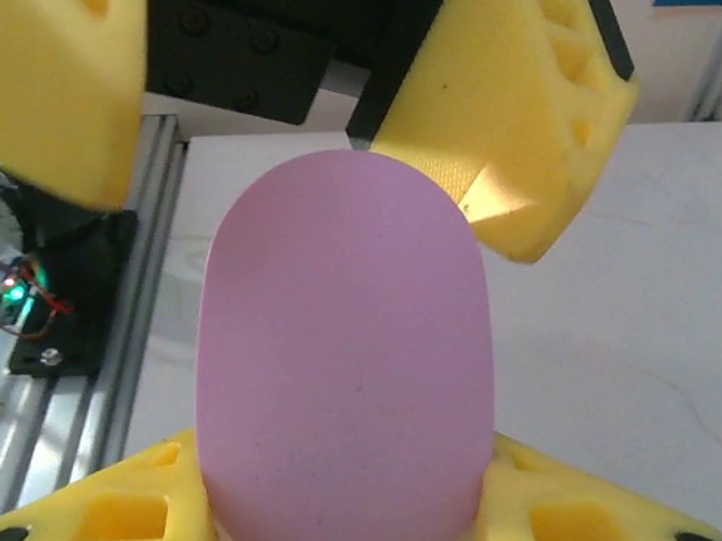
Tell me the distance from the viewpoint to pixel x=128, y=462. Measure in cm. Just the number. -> 7.8
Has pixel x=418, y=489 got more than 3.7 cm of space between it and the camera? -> Yes
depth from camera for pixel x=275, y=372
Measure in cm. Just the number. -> 7.3
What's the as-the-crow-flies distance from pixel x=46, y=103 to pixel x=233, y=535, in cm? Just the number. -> 5.0
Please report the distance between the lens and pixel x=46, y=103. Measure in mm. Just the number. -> 60
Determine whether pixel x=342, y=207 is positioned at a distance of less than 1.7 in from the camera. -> No
